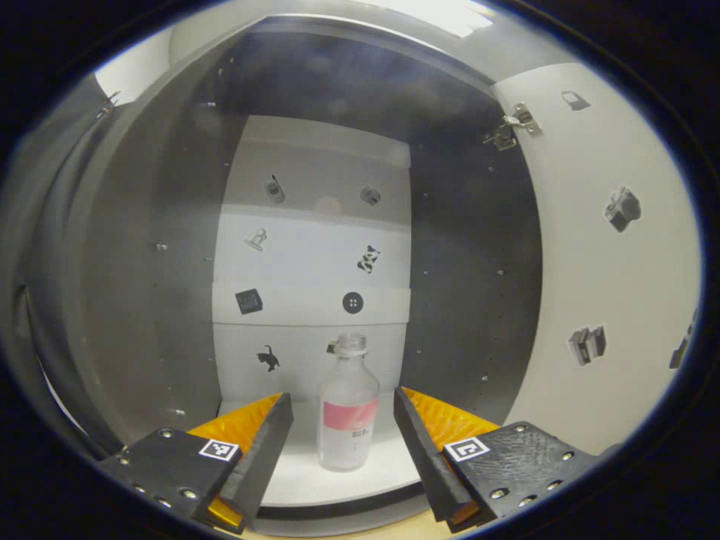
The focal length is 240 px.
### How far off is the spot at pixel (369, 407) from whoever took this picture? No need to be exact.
19 centimeters.

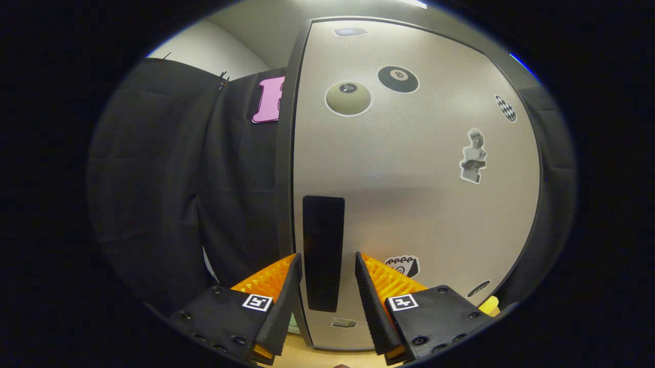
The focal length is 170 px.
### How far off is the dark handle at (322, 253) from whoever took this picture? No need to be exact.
14 centimeters.

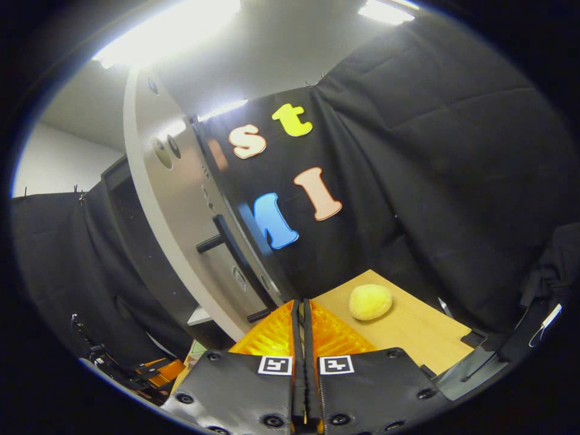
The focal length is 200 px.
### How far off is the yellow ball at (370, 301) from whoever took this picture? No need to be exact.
58 centimeters.

